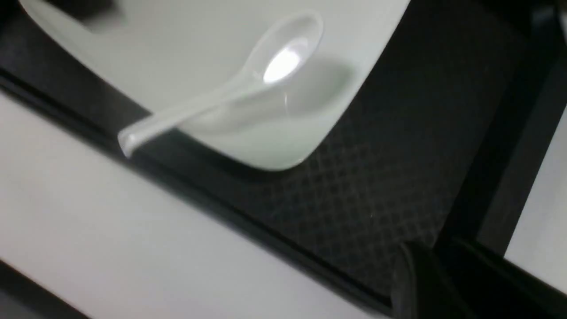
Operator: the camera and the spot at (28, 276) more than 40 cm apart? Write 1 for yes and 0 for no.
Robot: 0
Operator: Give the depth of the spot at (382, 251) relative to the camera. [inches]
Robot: about 12.0 in
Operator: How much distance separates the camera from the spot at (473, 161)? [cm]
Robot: about 33.1 cm
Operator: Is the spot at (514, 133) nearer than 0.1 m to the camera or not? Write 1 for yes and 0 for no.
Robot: 0
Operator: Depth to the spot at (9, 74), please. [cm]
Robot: about 27.8 cm
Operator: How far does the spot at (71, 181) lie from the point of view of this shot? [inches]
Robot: about 10.9 in
